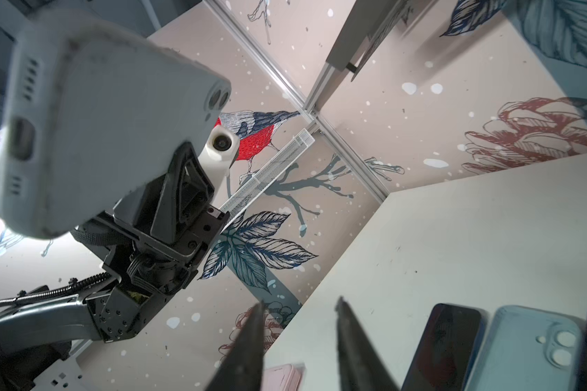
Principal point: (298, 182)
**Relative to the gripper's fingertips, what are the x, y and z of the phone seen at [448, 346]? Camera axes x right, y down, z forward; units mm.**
(186, 144, 198)

